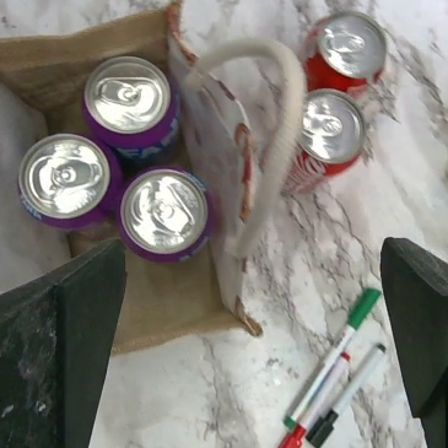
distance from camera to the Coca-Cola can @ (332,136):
34.1 cm.
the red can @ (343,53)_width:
6.1 cm.
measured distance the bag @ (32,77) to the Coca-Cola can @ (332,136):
20.8 cm.
